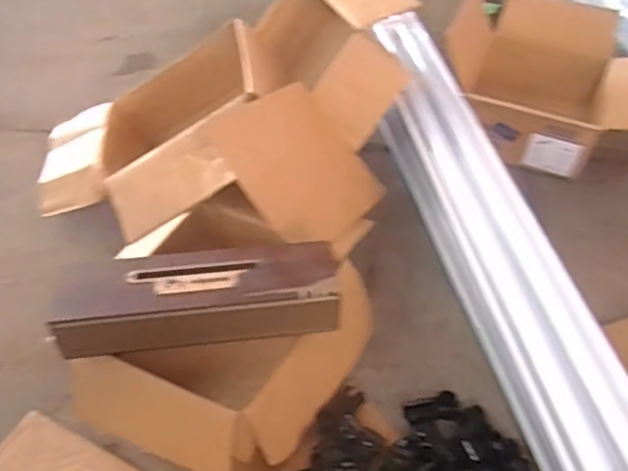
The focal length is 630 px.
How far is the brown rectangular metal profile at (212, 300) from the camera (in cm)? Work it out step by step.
Edge pixels: (49, 314), (337, 284)
True span ~ 39.4 cm
Span in pixels = sqrt((337 - 49)**2 + (314 - 284)**2) = 290 px
Depth = focal length * true span / span in pixels = 630 * 39.4 / 290 = 85.6 cm
